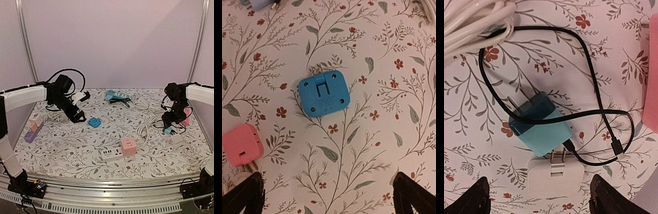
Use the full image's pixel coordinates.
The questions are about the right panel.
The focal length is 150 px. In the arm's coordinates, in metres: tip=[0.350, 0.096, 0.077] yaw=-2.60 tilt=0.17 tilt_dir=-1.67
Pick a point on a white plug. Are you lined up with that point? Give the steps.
White plug: pixel (552, 180)
Where the gripper would land: (534, 152)
Offset right in the image ≈ 0.019 m
Offset up in the image ≈ -0.049 m
Image right, in the arm's axes = (cos(yaw), sin(yaw)) = (cos(-2.60), sin(-2.60)) = (-0.857, -0.516)
Image up, in the arm's axes = (-sin(yaw), cos(yaw)) = (0.516, -0.857)
Move = offset right × image right + offset up × image up = 0.019 × (-0.857, -0.516) + (-0.049) × (0.516, -0.857) = (-0.042, 0.032) m
Goal = tip + move = (0.350, 0.096) + (-0.042, 0.032) = (0.308, 0.128) m
Distance to move = √((-0.042)² + 0.032²) = 0.053 m
Lined up (within 0.02 m)? 0.053 ≥ 0.02, so no
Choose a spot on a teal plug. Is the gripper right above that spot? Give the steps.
Teal plug: pixel (544, 127)
Where the gripper would land: (534, 152)
Offset right in the image ≈ 0.009 m
Offset up in the image ≈ 0.023 m
Image right, in the arm's axes = (cos(yaw), sin(yaw)) = (cos(-2.60), sin(-2.60)) = (-0.857, -0.516)
Image up, in the arm's axes = (-sin(yaw), cos(yaw)) = (0.516, -0.857)
Move = offset right × image right + offset up × image up = 0.009 × (-0.857, -0.516) + 0.023 × (0.516, -0.857) = (0.004, -0.024) m
Goal = tip + move = (0.350, 0.096) + (0.004, -0.024) = (0.354, 0.072) m
Distance to move = √(0.004² + (-0.024)²) = 0.024 m
Lined up (within 0.02 m)? 0.024 ≥ 0.02, so no
